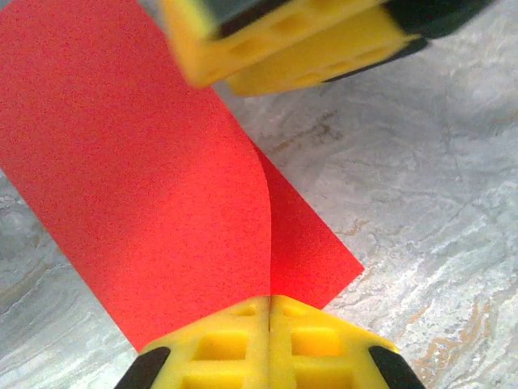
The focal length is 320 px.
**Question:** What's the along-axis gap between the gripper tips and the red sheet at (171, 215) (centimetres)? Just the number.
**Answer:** 5.5

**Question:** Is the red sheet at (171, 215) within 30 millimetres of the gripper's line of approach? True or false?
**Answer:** false

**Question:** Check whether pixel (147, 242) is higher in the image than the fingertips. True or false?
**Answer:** true

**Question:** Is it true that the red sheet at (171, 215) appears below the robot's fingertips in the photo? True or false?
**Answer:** false

